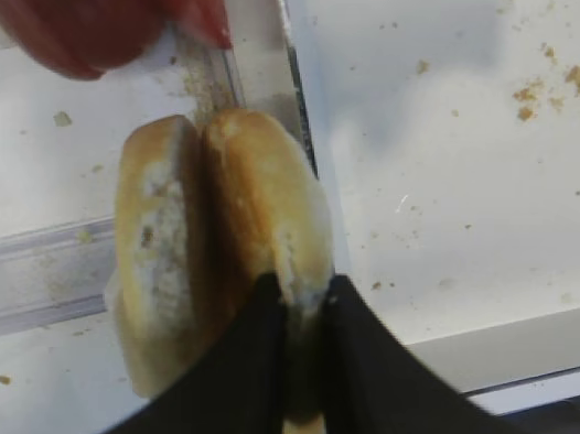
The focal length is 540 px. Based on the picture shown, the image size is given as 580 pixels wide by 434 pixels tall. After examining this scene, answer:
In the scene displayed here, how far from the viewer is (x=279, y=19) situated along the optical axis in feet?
0.584

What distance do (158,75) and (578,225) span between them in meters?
0.171

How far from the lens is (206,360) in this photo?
0.083 m

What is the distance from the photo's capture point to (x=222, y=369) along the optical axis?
0.080 metres

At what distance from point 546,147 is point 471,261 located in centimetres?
5.3

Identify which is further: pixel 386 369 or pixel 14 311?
pixel 14 311

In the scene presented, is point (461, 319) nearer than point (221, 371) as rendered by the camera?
No

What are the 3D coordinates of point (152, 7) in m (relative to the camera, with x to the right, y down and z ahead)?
(-0.036, -0.055, 0.140)

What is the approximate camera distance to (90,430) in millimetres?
235

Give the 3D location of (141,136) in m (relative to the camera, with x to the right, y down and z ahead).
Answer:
(-0.036, -0.020, 0.132)

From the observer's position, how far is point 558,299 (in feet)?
0.745

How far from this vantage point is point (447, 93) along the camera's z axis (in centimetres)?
19.0

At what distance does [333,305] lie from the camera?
10.1 cm

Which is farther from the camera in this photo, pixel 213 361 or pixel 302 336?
pixel 302 336

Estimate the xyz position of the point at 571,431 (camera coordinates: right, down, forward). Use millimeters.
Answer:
(135, 103, 265)

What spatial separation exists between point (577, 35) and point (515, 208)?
6.6 centimetres

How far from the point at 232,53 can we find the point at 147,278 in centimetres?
9.7

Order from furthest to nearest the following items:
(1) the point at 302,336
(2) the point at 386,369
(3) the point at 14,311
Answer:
(3) the point at 14,311 > (1) the point at 302,336 > (2) the point at 386,369

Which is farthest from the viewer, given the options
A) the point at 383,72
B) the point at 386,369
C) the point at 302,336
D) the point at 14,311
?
the point at 14,311

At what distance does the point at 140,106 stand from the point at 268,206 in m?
0.100

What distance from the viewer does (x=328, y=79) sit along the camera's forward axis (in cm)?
18.5

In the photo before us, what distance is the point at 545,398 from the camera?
251 millimetres

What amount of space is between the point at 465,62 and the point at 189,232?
12.2 cm
